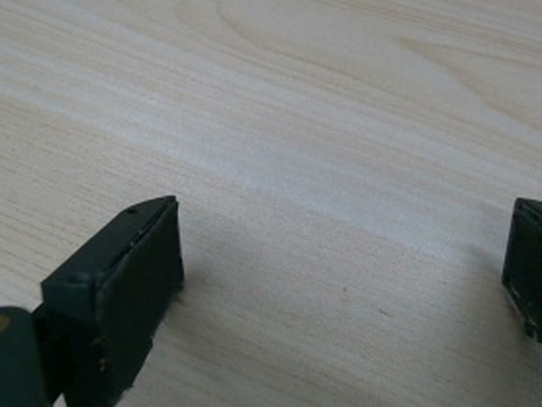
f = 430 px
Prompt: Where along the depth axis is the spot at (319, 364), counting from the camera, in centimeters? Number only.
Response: 9.6

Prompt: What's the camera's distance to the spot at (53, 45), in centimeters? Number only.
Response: 14.9

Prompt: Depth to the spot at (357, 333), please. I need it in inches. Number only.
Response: 3.9

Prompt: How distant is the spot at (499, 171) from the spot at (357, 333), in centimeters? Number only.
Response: 6.2

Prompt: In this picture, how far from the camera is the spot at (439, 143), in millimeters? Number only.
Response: 120

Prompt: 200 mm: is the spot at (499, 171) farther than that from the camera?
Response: No

